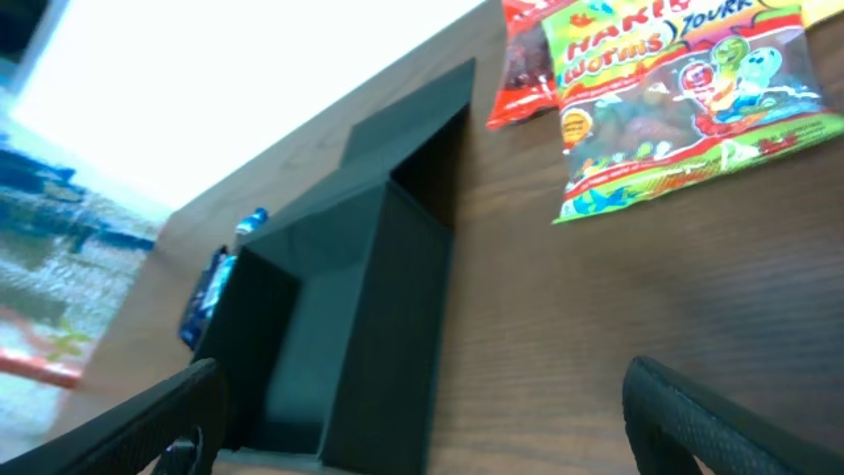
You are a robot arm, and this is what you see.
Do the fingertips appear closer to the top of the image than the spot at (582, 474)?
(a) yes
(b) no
a
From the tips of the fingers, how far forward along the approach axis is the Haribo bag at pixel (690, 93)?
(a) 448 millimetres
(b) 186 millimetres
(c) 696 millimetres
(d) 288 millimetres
b
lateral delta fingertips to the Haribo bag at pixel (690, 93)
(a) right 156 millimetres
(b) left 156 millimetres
a
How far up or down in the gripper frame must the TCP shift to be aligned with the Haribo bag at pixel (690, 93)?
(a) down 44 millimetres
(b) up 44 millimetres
b
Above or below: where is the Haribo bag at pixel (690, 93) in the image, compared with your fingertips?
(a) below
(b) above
b
